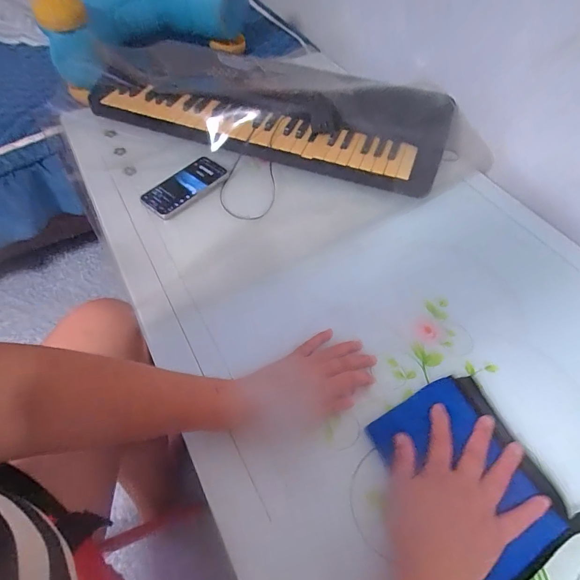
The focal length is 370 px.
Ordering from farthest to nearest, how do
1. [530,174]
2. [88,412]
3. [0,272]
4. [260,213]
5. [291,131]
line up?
[0,272] → [530,174] → [291,131] → [260,213] → [88,412]

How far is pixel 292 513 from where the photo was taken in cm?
39.9

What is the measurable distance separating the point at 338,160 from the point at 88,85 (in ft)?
2.138

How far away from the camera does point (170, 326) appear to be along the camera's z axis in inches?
21.04

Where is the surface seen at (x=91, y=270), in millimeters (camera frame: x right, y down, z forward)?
(-644, -65, 1192)

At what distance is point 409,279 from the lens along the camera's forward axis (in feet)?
1.933

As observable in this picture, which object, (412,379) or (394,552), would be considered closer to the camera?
(394,552)

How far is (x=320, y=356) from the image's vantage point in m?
0.476

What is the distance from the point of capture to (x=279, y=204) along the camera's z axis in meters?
0.681

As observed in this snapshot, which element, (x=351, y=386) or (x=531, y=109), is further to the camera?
(x=531, y=109)

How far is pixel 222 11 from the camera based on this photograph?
0.995 metres

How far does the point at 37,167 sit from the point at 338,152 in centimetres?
72.6

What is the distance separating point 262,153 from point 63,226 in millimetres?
766

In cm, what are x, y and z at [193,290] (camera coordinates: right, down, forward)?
(-14.9, 0.1, 56.5)

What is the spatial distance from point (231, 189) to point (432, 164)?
0.373 m

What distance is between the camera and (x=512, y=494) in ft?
1.290

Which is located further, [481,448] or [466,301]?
[466,301]

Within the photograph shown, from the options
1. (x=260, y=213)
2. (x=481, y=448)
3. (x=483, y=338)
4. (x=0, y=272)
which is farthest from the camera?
(x=0, y=272)

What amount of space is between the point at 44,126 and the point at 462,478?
1037 mm

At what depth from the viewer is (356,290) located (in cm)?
58.2

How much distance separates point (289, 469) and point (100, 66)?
915mm

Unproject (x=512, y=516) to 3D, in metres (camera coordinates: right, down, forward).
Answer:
(0.230, 0.235, 0.381)

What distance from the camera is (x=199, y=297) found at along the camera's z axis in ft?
1.850
